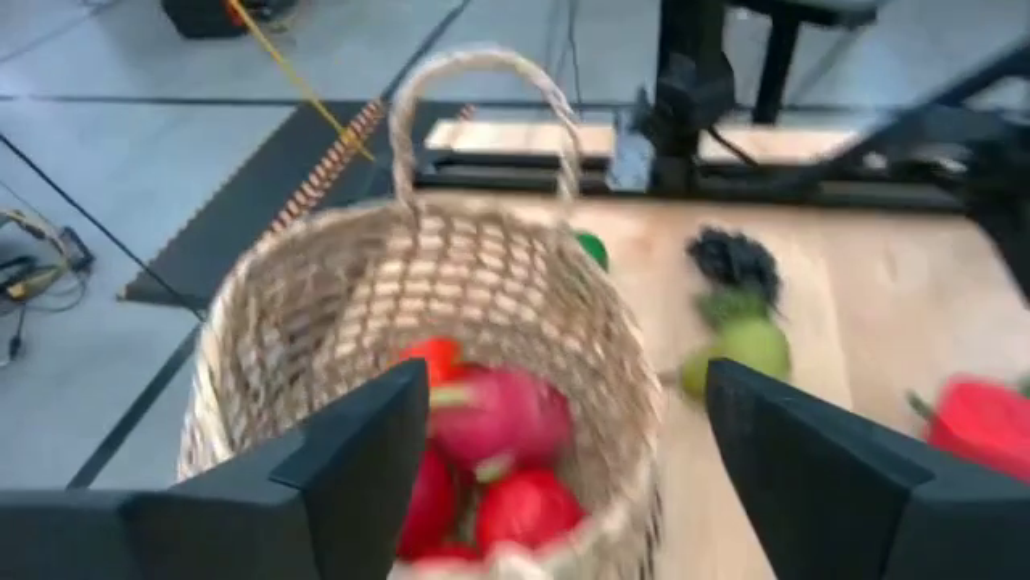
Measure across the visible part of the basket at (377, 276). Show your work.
Real span ≈ 24.3 cm
Opposite edges: (212, 303), (630, 319)
Span in pixels = √((630 - 212)² + (319 - 303)²) = 418 px
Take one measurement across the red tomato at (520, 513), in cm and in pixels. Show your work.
Real span ≈ 6.7 cm
Opposite edges: (477, 535), (566, 491)
Span in pixels = √((566 - 477)² + (535 - 491)²) = 99 px
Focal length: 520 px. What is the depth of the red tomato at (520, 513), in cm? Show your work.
Depth = focal length · real span / span in pixels = 520 · 6.7 / 99 = 35.2 cm
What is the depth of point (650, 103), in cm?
61.5
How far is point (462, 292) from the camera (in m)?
0.48
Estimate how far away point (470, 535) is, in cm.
40.0
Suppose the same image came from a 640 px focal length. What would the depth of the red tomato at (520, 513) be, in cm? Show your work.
Depth = focal length · real span / span in pixels = 640 · 6.7 / 99 = 43.3 cm
